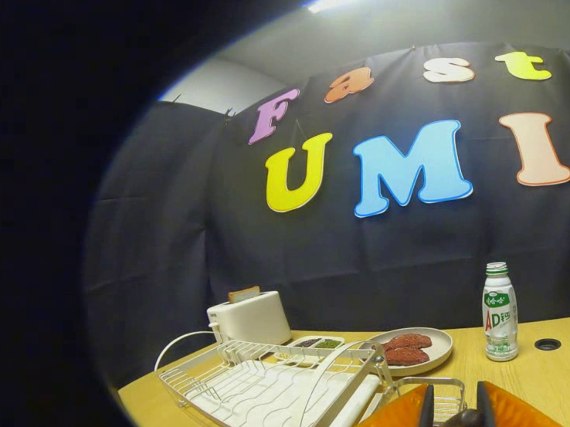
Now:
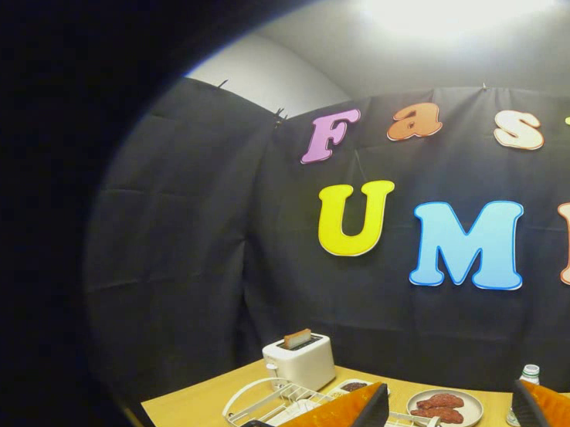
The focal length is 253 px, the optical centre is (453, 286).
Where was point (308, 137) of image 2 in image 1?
[254, 122]
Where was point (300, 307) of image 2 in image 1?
[256, 275]
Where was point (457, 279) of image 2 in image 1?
[403, 200]
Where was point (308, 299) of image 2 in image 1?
[262, 264]
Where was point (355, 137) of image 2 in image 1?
[295, 110]
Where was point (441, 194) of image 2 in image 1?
[378, 131]
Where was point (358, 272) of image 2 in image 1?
[306, 223]
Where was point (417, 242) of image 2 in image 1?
[358, 177]
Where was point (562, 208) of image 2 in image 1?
[503, 120]
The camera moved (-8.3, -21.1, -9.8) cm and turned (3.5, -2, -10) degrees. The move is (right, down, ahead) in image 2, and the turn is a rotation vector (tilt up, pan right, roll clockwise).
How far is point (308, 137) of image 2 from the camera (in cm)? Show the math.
Match in image 1: (254, 122)
Lens distortion: too large to triangulate
Depth ≈ 78.2 cm
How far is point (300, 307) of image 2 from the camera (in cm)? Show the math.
Match in image 1: (256, 275)
Lens distortion: too large to triangulate
Depth ≈ 82.5 cm
